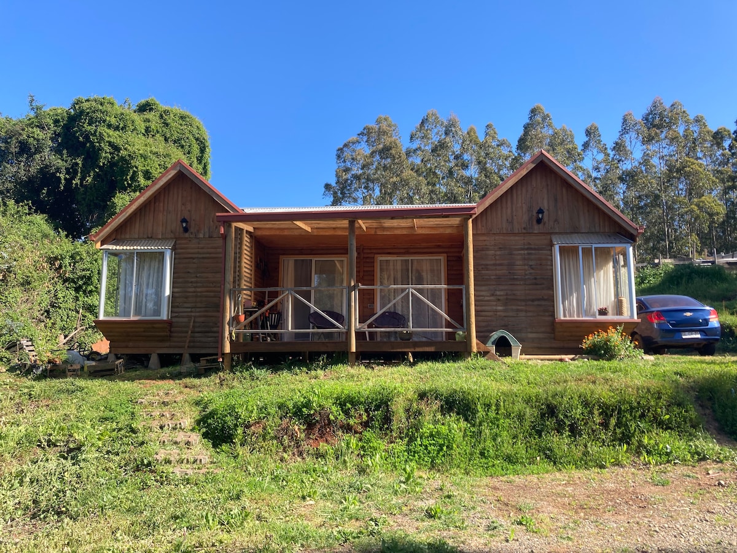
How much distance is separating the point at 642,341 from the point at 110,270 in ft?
54.2

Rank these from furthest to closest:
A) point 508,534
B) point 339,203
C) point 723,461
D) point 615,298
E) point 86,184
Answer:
point 339,203
point 86,184
point 615,298
point 723,461
point 508,534

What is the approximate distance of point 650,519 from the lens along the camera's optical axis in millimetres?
4938

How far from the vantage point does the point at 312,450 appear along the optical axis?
280 inches

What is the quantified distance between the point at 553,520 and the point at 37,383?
1027 cm

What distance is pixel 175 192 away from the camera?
43.3 ft

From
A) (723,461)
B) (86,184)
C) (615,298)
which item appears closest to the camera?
(723,461)

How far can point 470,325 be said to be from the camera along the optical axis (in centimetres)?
1041

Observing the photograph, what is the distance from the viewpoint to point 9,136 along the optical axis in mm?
24938

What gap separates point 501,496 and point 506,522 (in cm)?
73

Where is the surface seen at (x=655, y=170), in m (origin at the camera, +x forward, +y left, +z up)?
(35.50, -20.15, 7.45)

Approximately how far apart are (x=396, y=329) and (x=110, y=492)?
6.27 metres

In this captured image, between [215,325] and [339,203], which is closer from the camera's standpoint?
[215,325]

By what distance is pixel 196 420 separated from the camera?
7988mm

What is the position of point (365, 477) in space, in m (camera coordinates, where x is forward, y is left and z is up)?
(6.32, 0.03, -2.52)

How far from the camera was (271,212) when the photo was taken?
1073 cm

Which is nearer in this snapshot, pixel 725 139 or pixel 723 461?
pixel 723 461

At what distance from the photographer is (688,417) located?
7.33m

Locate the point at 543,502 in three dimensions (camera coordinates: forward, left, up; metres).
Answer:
(5.45, -1.89, -2.44)

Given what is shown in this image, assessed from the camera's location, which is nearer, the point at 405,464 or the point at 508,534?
the point at 508,534

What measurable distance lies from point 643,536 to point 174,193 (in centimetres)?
1233

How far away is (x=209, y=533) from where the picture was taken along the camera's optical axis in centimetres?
487

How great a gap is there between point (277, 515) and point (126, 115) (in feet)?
86.0
